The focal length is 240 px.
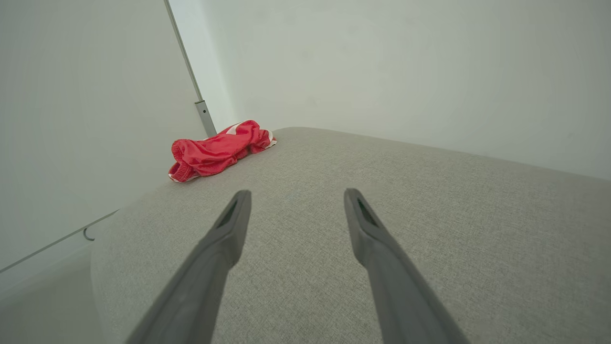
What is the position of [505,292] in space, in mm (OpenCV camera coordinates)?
(140, 72, 157)

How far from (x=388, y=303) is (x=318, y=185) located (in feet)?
0.83

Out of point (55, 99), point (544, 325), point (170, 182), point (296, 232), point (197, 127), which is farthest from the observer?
point (197, 127)

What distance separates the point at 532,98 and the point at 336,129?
455 mm

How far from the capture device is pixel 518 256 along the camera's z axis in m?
0.18

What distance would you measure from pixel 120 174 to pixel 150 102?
298 mm

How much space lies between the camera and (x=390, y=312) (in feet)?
0.21

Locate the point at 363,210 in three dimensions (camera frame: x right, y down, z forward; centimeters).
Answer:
(2.4, 0.9, 9.7)

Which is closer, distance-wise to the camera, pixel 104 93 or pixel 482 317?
pixel 482 317

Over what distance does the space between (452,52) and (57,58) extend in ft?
3.60

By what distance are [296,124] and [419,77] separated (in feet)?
1.47

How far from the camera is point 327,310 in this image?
0.18 meters

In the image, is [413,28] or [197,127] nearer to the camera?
[413,28]

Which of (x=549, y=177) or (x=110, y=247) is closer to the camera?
(x=549, y=177)

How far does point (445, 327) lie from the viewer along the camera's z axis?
54mm

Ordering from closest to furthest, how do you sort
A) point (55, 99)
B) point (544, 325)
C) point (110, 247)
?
point (544, 325) → point (110, 247) → point (55, 99)

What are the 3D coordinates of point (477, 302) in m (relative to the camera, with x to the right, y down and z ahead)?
(0.119, 0.079, 0.157)

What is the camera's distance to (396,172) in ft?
1.02

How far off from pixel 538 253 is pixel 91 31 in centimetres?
118.1

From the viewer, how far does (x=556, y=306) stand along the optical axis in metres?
0.14

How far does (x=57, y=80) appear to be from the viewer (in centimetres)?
69.9

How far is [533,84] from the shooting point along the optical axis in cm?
37.6

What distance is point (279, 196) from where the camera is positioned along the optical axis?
31.5 cm
